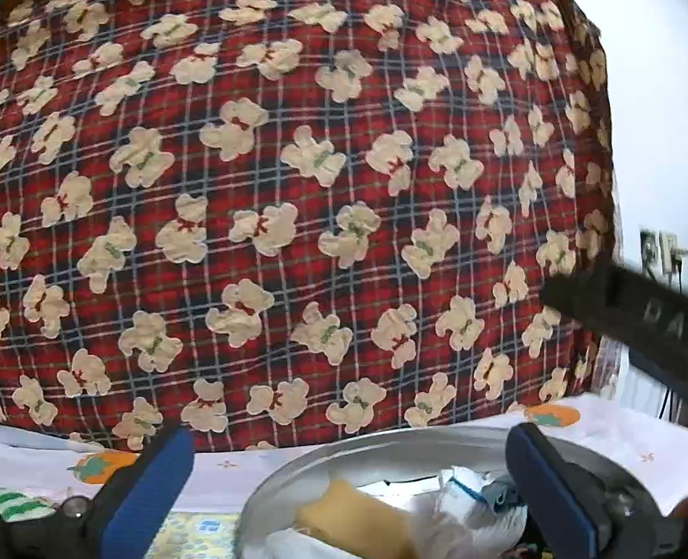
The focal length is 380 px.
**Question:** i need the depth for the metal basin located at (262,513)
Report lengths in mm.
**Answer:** Approx. 214mm

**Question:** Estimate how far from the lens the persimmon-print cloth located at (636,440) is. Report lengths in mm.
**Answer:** Approx. 337mm

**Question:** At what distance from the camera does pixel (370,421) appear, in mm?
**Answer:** Approx. 461mm

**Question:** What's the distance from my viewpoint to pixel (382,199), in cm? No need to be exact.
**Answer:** Approx. 43cm

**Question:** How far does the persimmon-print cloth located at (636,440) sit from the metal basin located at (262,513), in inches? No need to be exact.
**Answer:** Approx. 18in

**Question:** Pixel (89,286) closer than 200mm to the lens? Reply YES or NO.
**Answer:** NO

